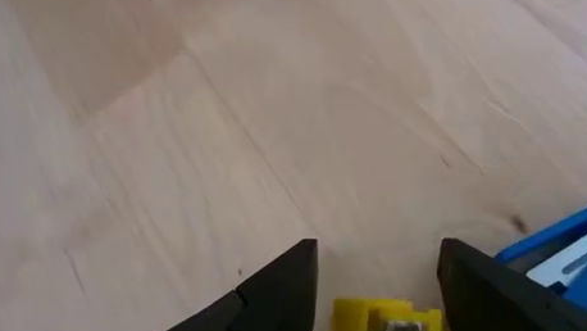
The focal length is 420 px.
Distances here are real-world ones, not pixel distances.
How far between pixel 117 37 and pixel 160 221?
74 mm

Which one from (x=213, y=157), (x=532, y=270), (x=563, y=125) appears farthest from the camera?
(x=213, y=157)

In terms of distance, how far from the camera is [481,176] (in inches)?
4.39

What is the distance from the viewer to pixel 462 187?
112 mm

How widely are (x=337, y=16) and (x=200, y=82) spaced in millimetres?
51

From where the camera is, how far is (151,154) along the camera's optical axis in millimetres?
140

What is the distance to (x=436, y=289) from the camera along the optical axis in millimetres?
104

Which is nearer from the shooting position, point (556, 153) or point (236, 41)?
point (556, 153)

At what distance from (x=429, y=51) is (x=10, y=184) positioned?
0.476 ft

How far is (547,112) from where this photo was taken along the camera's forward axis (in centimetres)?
11.3

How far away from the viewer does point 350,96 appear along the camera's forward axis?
5.11 inches

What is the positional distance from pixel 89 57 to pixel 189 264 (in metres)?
0.088

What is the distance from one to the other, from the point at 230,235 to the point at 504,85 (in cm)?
9.3

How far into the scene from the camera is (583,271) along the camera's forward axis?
8.3 cm

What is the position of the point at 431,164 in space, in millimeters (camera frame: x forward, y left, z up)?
(116, -40, 0)

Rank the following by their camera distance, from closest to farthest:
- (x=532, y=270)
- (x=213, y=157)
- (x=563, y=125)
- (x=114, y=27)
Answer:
(x=532, y=270)
(x=563, y=125)
(x=213, y=157)
(x=114, y=27)

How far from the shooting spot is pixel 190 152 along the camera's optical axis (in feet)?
0.449

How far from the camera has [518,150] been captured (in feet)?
0.365

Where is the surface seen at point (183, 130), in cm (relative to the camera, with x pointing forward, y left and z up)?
(14.0, 3.5, 1.1)

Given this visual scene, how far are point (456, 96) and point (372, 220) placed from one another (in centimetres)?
4.5

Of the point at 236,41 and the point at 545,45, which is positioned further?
the point at 236,41

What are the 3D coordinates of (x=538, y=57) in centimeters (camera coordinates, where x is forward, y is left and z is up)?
(11.9, -7.4, 3.3)

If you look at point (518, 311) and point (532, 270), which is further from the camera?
point (532, 270)
